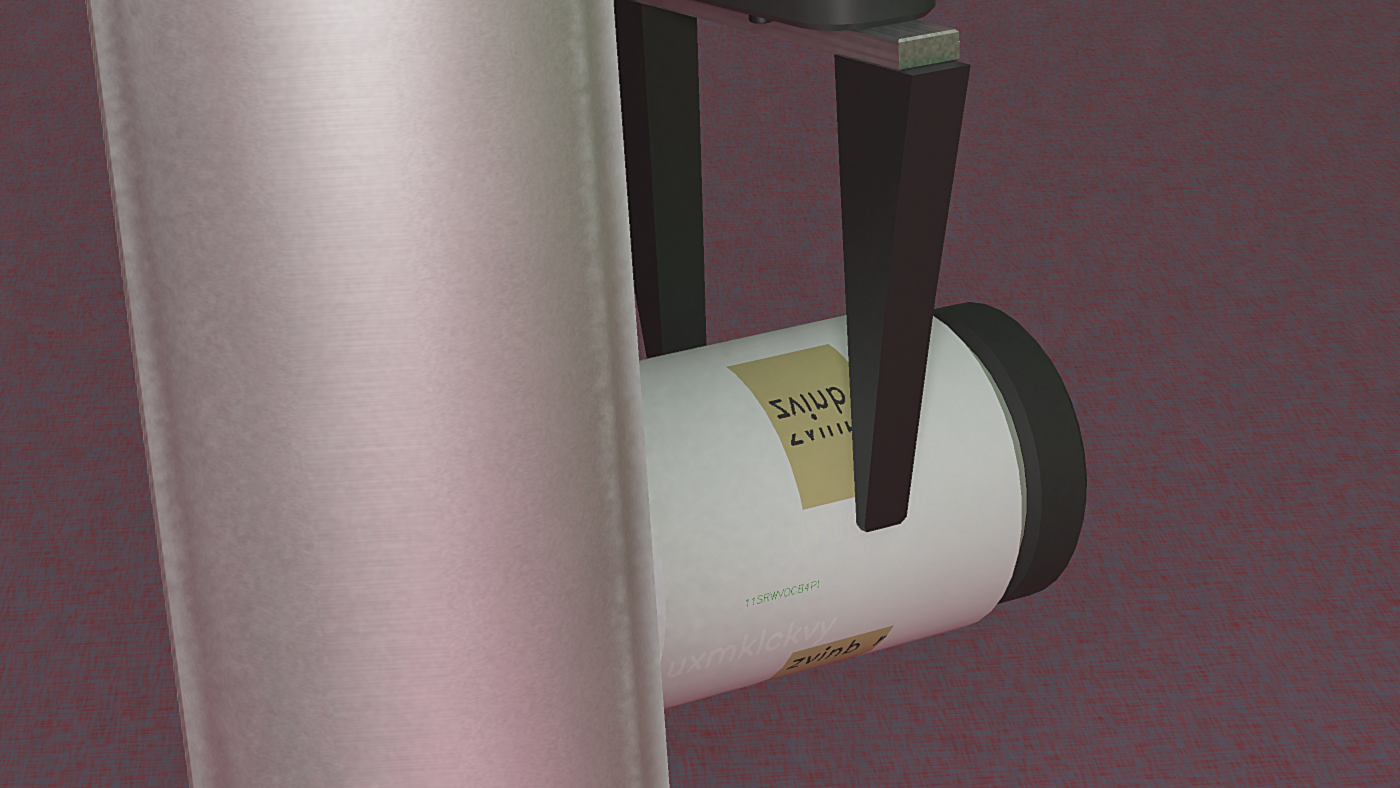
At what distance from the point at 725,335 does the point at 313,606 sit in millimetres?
1682

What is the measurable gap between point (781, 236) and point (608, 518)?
187.4 cm

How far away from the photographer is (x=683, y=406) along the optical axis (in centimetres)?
75.9

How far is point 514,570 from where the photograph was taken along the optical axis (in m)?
0.425

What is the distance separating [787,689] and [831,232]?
746mm

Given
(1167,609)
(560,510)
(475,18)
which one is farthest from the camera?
(1167,609)

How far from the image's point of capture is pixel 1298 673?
1.591 meters

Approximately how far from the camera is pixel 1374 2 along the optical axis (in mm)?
2908

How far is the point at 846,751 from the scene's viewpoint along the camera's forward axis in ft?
5.013

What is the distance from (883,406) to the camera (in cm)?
75.2

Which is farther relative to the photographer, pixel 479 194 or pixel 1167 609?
pixel 1167 609

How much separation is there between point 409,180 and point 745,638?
1.202ft

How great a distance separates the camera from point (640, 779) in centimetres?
45.0

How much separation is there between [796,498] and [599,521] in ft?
1.075

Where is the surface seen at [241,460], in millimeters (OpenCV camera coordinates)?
(-48, 7, 419)

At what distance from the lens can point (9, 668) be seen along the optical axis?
5.418 ft

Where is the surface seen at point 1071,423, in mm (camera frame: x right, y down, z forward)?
(74, 6, 796)

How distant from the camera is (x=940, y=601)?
30.99 inches

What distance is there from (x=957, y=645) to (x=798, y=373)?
0.873m

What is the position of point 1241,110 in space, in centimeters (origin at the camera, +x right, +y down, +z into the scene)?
(35.1, -18.4, 257.9)

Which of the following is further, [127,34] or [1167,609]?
[1167,609]

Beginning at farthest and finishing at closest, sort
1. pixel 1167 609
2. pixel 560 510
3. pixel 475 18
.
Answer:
pixel 1167 609 → pixel 560 510 → pixel 475 18
